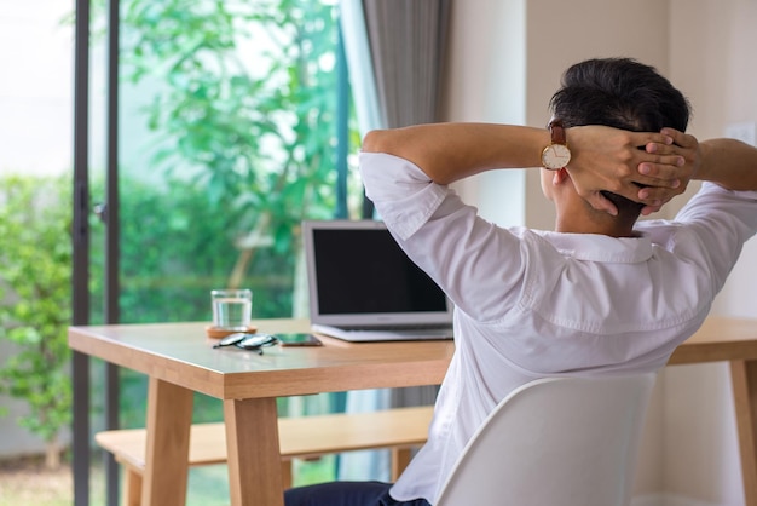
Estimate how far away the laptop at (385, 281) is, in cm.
236.7
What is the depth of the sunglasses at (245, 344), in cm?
183.3
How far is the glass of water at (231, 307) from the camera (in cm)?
213.5
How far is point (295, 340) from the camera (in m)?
1.972
